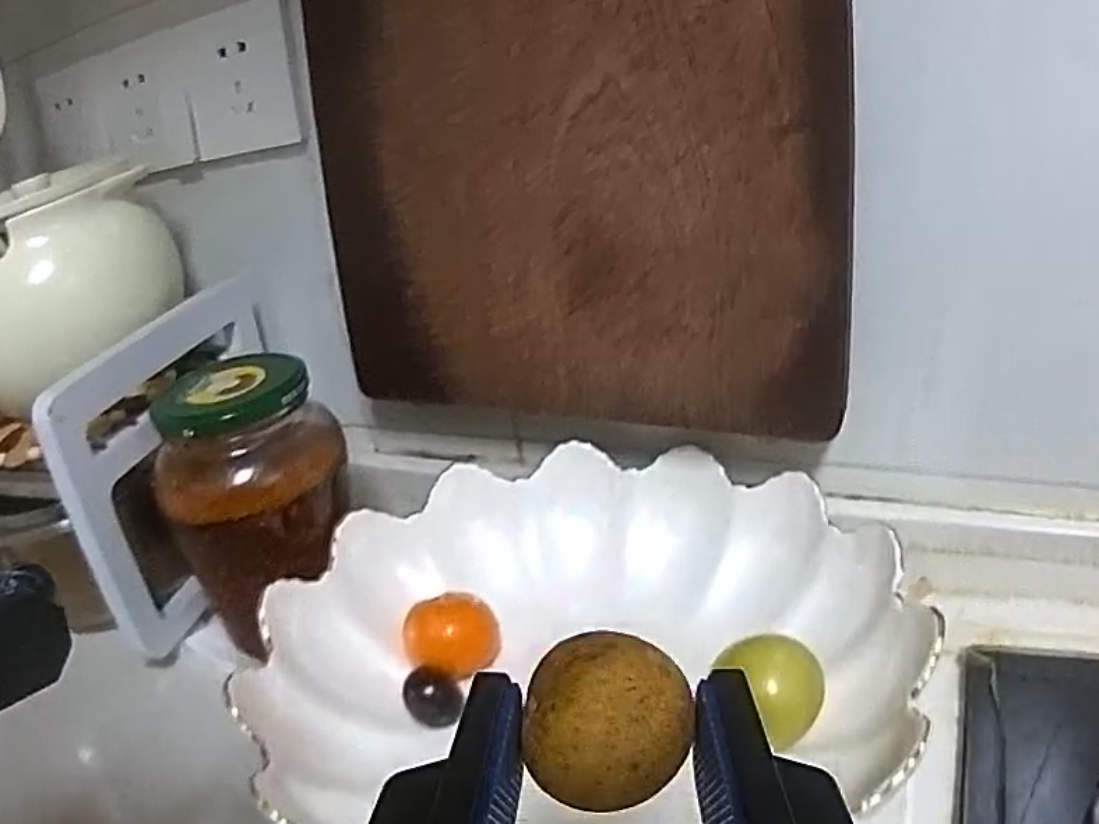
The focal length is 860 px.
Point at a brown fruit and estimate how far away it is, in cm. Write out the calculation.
Position in the image: (606, 697)
Opposite edges: (608, 631), (608, 810)
Size in pixels = 810 - 631 = 179 px
Real size ~ 2.5 cm
Distance = focal length * real size / size in pixels = 860 * 2.5 / 179 = 12.0 cm
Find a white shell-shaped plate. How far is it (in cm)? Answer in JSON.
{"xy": [683, 559], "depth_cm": 44.1}
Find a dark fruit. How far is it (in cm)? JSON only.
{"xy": [436, 697], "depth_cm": 36.4}
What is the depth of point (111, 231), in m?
0.409
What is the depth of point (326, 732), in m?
0.342
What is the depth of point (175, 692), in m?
0.414
